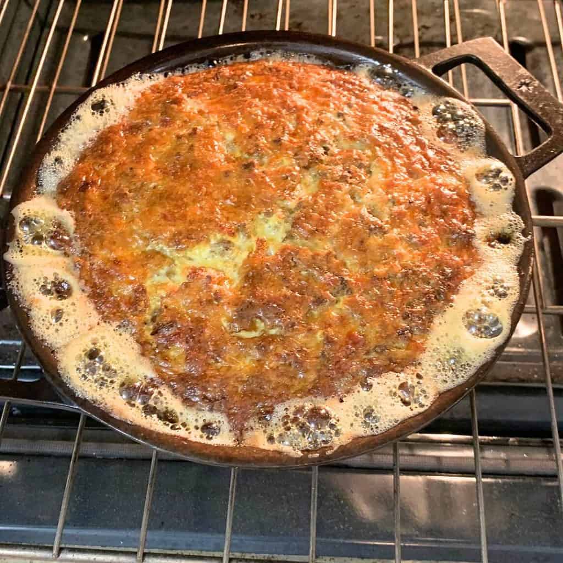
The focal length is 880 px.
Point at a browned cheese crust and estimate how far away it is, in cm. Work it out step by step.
Position in the image: (271, 232)
Endpoints: (60, 204), (473, 247)
Apparent span = √((473 − 60)² + (247 − 204)²) = 415 px
True span ≈ 24.0 cm
Depth = focal length × true span / apparent span = 880 × 24.0 / 415 = 50.9 cm
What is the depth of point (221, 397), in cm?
47.8
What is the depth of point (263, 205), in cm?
50.9
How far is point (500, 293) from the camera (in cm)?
49.5
